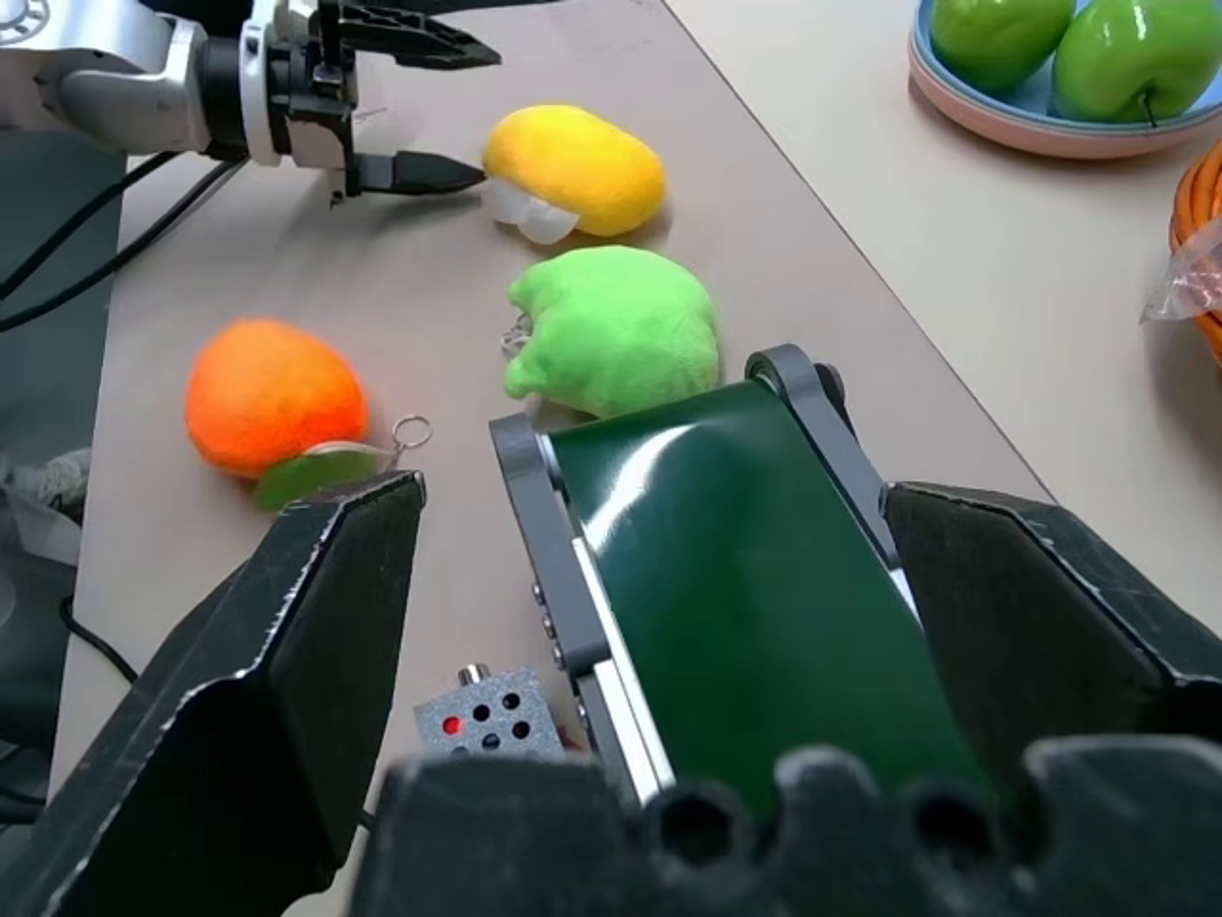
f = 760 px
**Depth of the toy near (571, 170) from the viewer? [centimeters] Leave out the unit.**
37.7

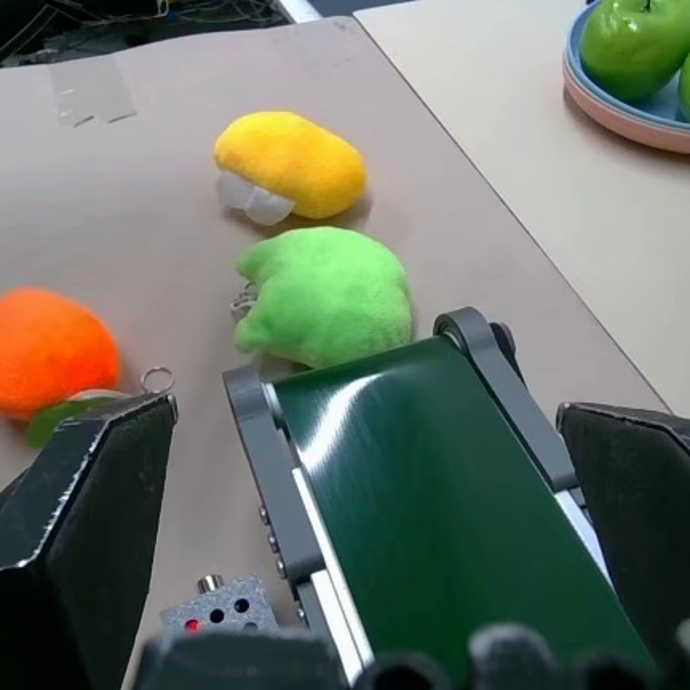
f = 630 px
**Depth of the yellow toy near (289, 165) from the viewer? [centimeters] Leave out the unit.**
38.2

